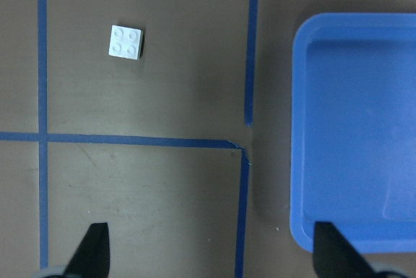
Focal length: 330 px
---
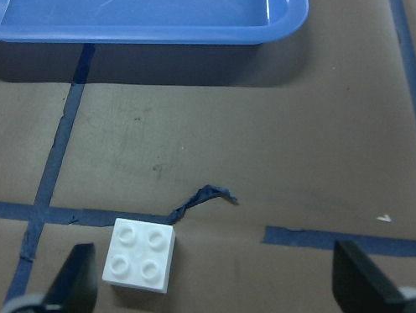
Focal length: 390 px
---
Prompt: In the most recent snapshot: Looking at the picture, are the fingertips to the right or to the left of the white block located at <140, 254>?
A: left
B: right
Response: B

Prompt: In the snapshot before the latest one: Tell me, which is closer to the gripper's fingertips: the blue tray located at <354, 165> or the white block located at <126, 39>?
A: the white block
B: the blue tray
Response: A

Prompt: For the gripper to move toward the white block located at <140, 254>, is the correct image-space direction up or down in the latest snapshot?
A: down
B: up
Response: A

